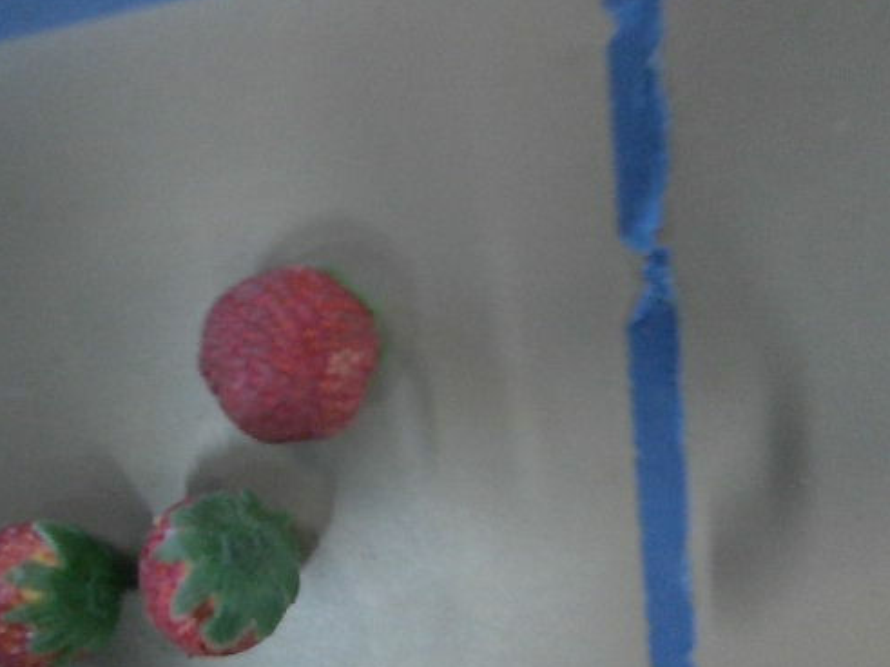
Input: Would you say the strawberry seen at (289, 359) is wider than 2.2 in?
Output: No
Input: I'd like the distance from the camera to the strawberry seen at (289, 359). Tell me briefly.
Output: That's 5 in.
